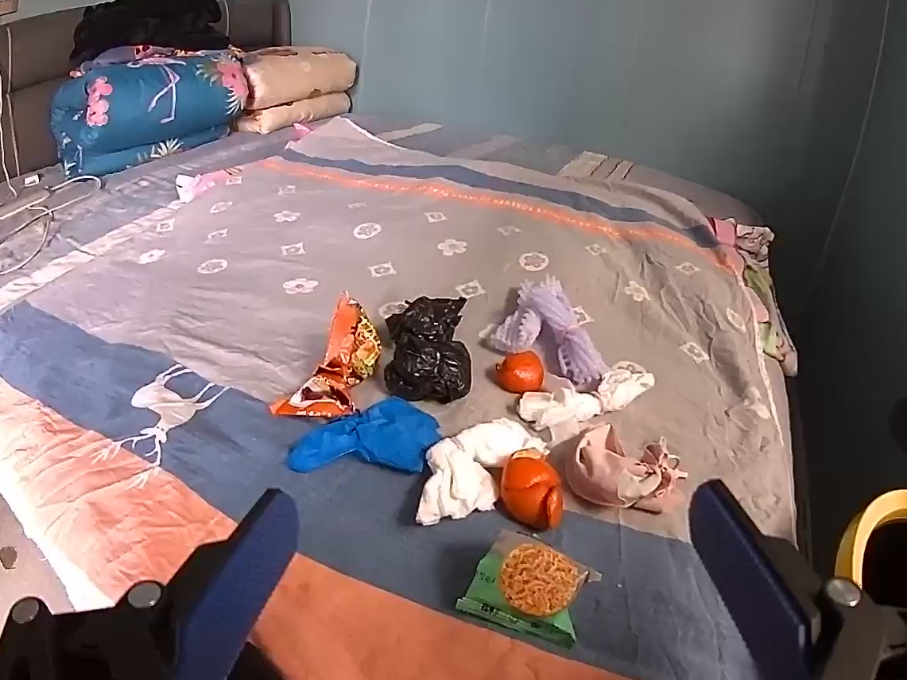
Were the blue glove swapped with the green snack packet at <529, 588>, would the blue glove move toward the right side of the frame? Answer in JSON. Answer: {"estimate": "yes"}
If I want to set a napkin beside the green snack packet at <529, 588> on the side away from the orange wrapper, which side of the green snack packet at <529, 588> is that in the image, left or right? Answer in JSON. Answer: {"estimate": "right"}
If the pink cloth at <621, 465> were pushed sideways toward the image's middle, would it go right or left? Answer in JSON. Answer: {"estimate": "left"}
